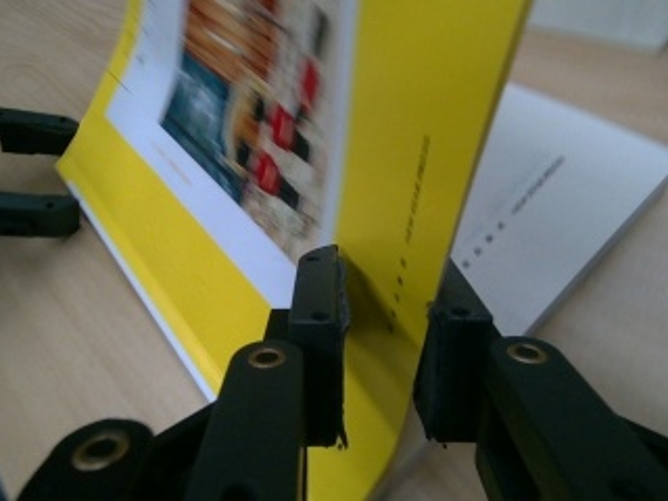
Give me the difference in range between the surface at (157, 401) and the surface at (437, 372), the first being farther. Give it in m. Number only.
0.091

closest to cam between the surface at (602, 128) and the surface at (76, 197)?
surface at (602, 128)

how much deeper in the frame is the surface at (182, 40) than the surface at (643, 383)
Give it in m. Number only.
0.061

